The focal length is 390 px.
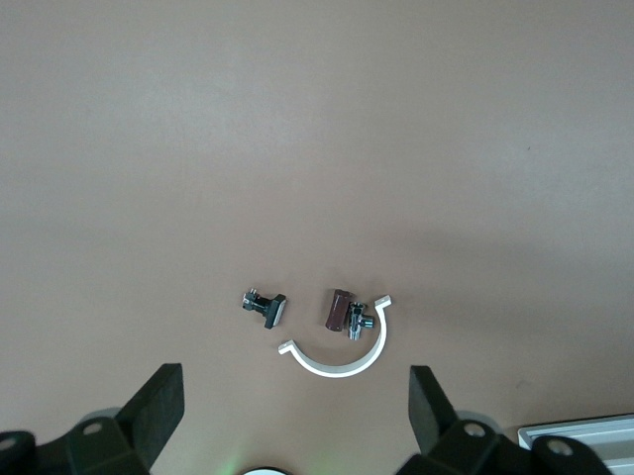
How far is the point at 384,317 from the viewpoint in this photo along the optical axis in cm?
62.0

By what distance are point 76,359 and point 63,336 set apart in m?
0.045

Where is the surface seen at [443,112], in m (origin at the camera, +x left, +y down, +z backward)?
(-0.180, -0.189, -0.557)

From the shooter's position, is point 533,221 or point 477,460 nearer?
point 477,460

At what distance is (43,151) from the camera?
1.942 ft

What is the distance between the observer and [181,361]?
0.651 m

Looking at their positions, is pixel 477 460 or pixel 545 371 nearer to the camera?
pixel 477 460

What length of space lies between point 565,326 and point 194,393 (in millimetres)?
626

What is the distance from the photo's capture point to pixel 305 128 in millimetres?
570

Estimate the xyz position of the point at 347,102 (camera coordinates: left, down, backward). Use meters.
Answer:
(-0.040, -0.204, -0.560)

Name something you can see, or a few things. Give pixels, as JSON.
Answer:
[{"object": "white half-ring clamp", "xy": [339, 372]}]

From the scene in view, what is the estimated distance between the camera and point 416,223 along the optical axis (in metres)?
0.590

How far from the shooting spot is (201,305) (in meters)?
0.630

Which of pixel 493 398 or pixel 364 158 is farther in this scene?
pixel 493 398

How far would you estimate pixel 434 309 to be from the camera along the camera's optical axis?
0.615 meters

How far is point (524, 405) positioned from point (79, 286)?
771mm

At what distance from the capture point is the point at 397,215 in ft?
1.932

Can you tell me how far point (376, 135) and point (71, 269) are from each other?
1.761ft
